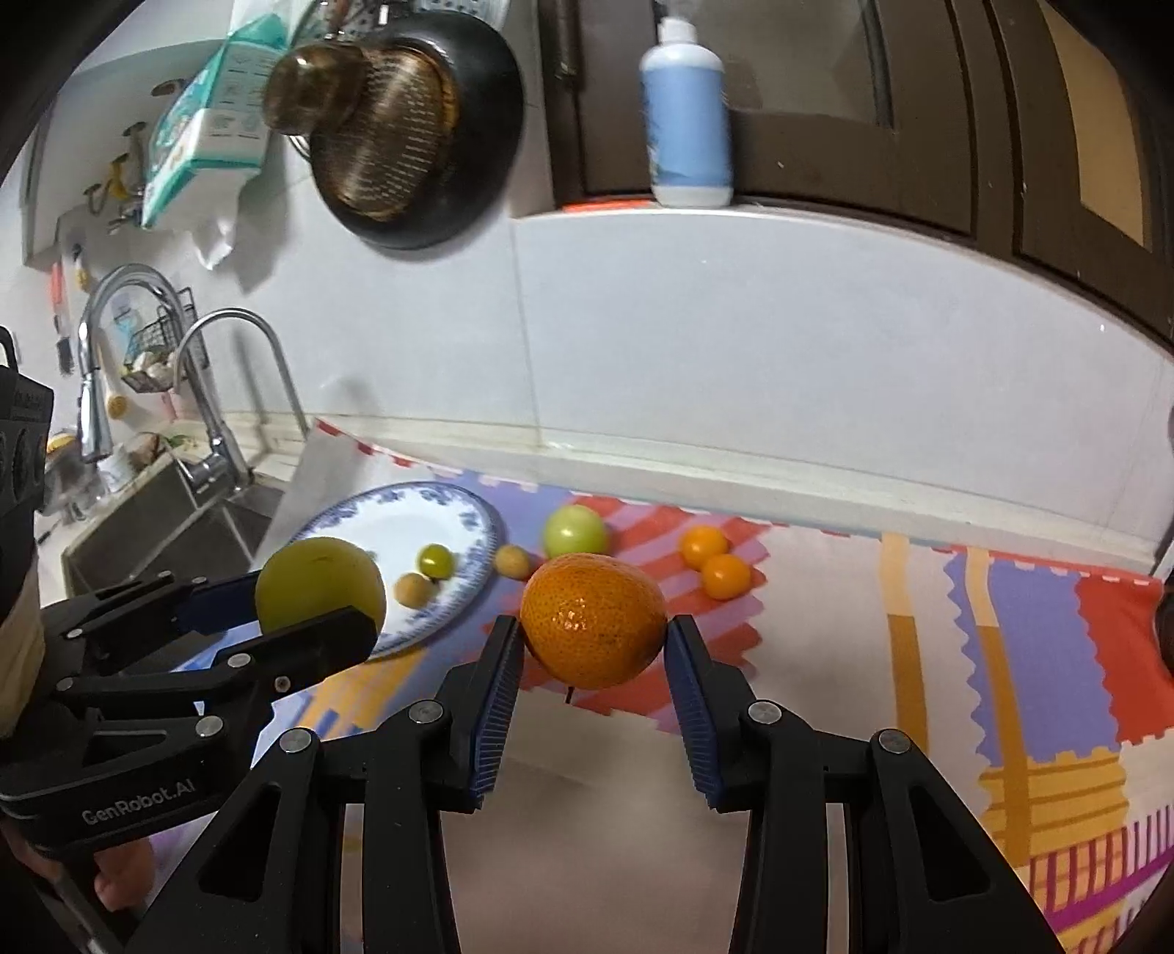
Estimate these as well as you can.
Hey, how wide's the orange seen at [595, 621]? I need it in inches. 1.6 inches
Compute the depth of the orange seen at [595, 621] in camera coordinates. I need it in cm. 11.1 centimetres
